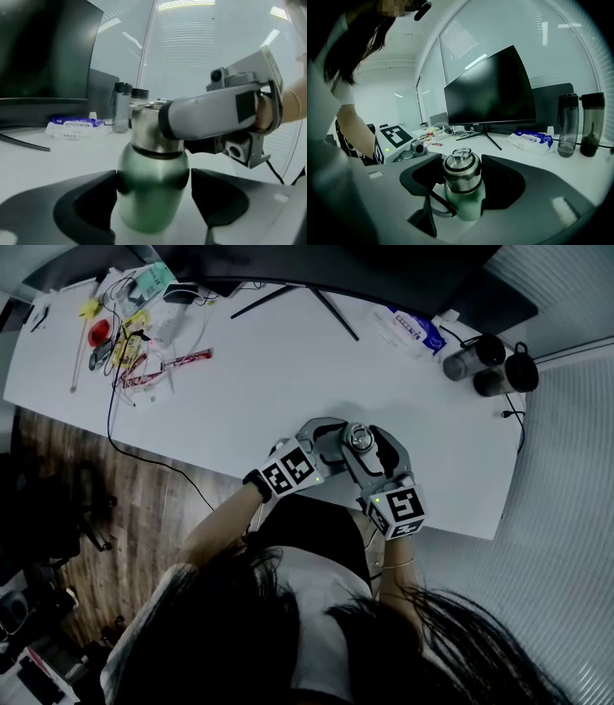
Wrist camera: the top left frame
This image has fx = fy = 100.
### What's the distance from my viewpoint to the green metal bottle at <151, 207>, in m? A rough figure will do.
It's about 0.09 m away.

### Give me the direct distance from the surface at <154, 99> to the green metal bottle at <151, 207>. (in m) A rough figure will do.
Just about 0.69 m.

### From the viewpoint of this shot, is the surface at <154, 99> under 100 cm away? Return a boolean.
true

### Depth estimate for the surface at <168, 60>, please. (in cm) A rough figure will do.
Estimated at 65 cm.

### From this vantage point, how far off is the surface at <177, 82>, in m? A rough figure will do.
Depth: 0.64 m.

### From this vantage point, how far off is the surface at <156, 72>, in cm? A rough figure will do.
Roughly 70 cm from the viewpoint.

